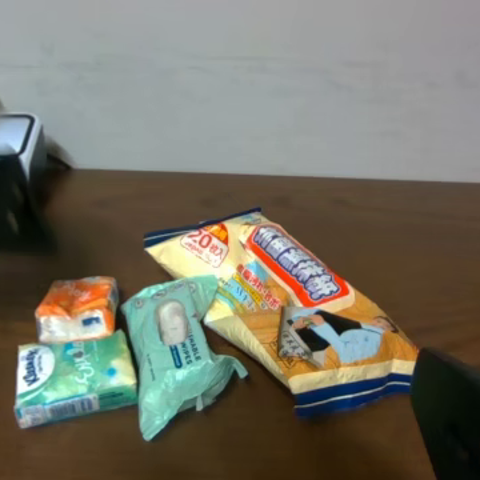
Compute the depth of the green pouch at (187, 374) in camera coordinates.
Answer:
The camera is 26.2 centimeters from the green pouch at (187, 374).
How far forward, along the gripper's axis, is the snack bag at (240, 247) from the tips of the jaws?
Answer:
23.5 centimeters along the approach axis.
lateral delta fingertips to the snack bag at (240, 247)
Answer:
Probably 4.5 centimeters to the right.
what sideways move puts the gripper in line with the green pouch at (187, 374)?
Answer:
Should be 0.3 centimeters to the right.
